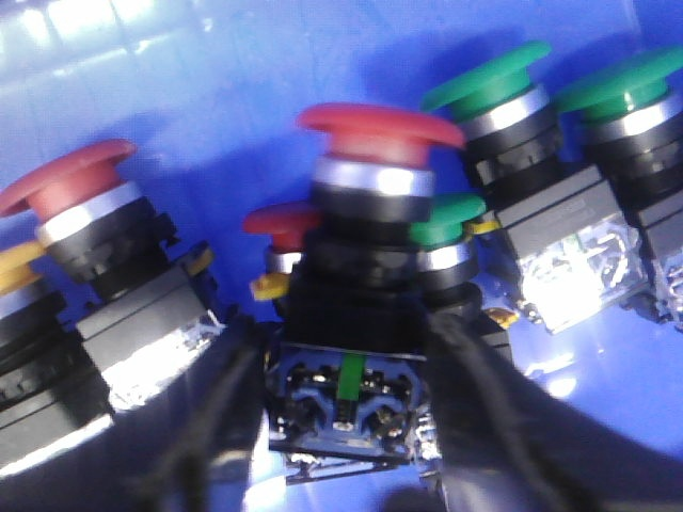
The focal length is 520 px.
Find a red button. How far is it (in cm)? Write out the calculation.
Pixel: (62, 184)
Opposite edges: (57, 159), (79, 202)
Apparent span = √((79 − 57)² + (202 − 159)²) = 48 px
Physical span ≈ 1.2 cm
Distance = focal length × physical span / apparent span = 520 × 1.2 / 48 = 13.0 cm
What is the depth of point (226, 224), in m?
0.17
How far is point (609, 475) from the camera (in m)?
0.06
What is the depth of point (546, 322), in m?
0.15
